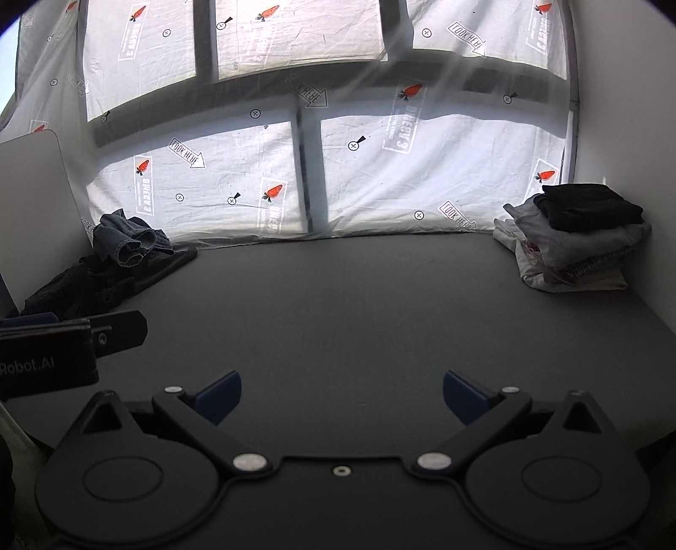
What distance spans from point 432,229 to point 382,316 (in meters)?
0.448

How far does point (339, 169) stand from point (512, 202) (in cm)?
53.8

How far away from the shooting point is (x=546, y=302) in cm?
56.3

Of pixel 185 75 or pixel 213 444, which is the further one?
pixel 185 75

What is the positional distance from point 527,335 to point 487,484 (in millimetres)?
532

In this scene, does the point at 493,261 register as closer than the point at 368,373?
No

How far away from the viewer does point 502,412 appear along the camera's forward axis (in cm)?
7.4

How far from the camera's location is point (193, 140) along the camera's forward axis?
77.0cm

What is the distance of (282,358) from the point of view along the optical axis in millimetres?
492

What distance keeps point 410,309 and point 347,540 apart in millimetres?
561

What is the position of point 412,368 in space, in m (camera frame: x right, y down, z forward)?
(0.100, 0.110, 0.454)

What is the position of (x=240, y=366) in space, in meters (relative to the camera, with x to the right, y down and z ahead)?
(-0.168, 0.116, 0.481)

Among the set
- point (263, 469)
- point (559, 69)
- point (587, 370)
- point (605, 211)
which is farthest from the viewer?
point (559, 69)

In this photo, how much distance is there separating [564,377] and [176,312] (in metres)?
0.758

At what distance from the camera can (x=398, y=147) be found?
2.558 feet

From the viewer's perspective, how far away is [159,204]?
888mm

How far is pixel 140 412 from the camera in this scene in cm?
7.3

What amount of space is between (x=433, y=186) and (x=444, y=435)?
0.713 meters

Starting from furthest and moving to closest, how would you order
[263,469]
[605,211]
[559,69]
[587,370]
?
[559,69] → [605,211] → [587,370] → [263,469]

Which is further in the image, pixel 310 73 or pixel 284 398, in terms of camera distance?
pixel 310 73

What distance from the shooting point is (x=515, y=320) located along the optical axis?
1.732 feet

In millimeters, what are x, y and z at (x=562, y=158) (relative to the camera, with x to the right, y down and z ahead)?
(669, -416, 735)

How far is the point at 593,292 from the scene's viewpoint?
1.881ft
